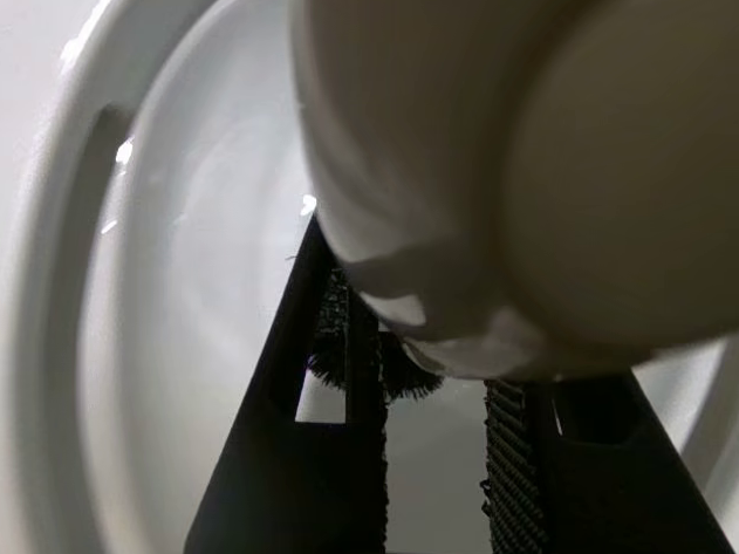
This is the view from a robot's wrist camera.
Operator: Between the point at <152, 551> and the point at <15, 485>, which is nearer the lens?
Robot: the point at <15, 485>
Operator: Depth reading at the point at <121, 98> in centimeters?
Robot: 30.9 cm
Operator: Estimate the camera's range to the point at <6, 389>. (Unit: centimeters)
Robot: 28.3 cm
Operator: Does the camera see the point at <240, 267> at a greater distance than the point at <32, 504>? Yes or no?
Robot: yes
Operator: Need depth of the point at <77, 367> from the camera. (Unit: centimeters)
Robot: 33.0 cm
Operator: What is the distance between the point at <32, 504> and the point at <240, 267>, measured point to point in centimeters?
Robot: 16.0 cm
